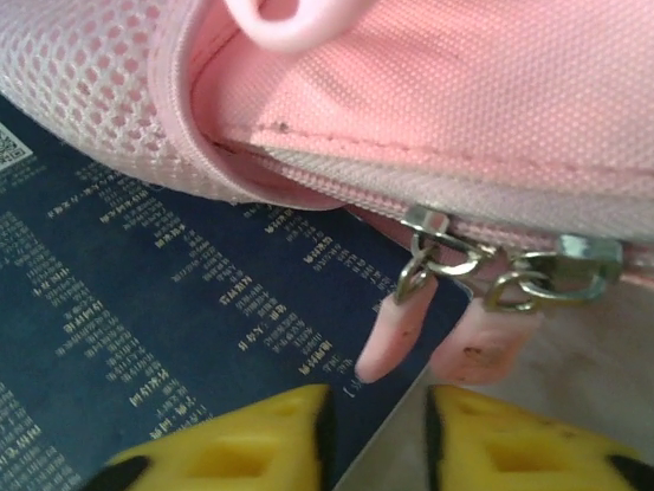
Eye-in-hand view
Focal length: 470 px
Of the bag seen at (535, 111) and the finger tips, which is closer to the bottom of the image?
The finger tips are closer to the bottom edge than the bag seen at (535, 111).

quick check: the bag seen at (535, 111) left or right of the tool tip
Hmm, right.

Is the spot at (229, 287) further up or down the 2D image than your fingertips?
The spot at (229, 287) is further up in the 2D image.

